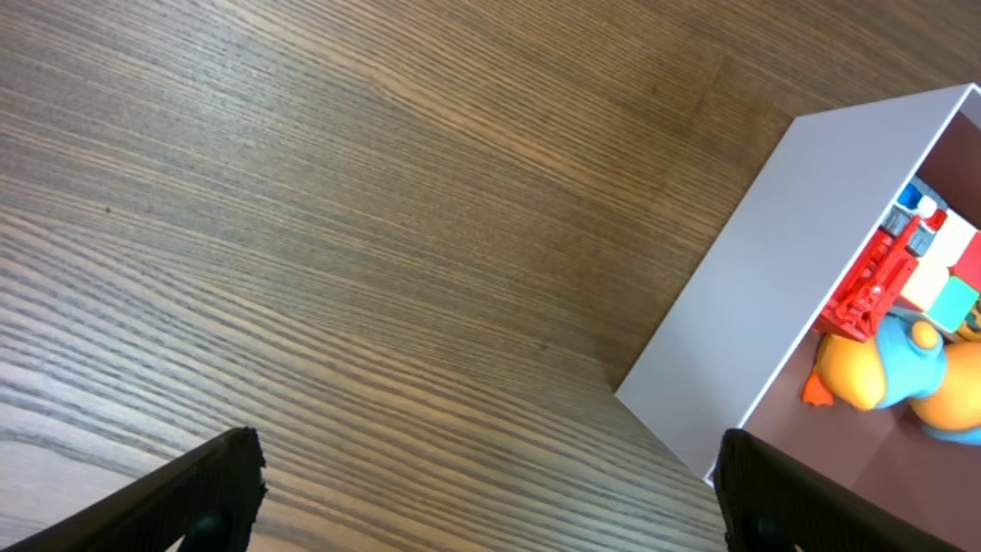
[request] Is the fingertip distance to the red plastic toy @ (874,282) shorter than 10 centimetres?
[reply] No.
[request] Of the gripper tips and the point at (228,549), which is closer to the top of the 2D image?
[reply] The gripper tips.
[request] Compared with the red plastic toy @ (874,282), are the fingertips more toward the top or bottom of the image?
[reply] Bottom.
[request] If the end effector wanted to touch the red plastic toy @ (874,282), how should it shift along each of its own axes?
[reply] 17.6 centimetres to the right, then 2.9 centimetres down, then 13.1 centimetres forward.
